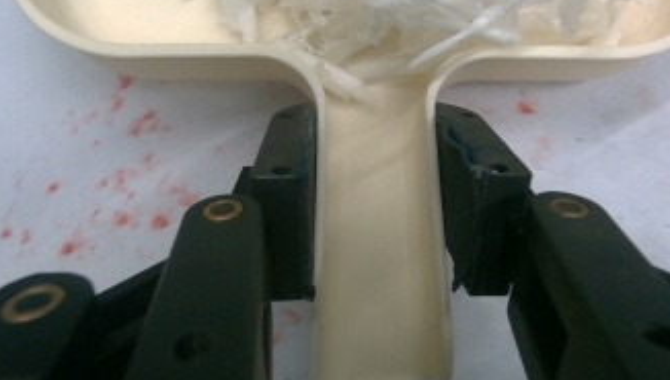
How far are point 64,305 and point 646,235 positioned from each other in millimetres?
129

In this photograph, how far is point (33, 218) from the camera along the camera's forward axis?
0.398ft

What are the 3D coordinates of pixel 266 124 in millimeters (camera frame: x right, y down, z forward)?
(-19, -18, 121)

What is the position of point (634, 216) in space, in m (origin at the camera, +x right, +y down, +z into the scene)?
(0.079, 0.007, 0.115)

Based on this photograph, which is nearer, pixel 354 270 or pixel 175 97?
pixel 354 270

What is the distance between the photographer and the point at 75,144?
12.4 centimetres

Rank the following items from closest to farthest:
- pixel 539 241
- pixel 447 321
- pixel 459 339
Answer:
pixel 539 241
pixel 447 321
pixel 459 339

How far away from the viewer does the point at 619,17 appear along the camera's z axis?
0.105 metres

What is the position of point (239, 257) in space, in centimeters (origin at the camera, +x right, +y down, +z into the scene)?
(-1.3, 0.9, 6.1)

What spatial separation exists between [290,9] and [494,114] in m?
0.059

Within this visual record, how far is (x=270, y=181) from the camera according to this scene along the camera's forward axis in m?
0.072

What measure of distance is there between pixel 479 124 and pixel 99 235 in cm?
10.0

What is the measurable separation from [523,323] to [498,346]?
0.046 m

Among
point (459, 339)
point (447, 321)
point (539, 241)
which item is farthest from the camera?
point (459, 339)

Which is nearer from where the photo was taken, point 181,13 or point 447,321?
point 447,321

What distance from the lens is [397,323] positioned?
9.6 cm

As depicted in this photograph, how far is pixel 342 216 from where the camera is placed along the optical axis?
0.106m

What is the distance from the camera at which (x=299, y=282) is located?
0.254 ft

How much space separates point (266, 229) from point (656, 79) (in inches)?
4.64

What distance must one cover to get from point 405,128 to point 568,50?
0.039 m

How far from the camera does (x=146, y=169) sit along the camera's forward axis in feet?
0.400

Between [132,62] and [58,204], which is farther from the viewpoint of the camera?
[58,204]

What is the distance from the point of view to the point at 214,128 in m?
0.123
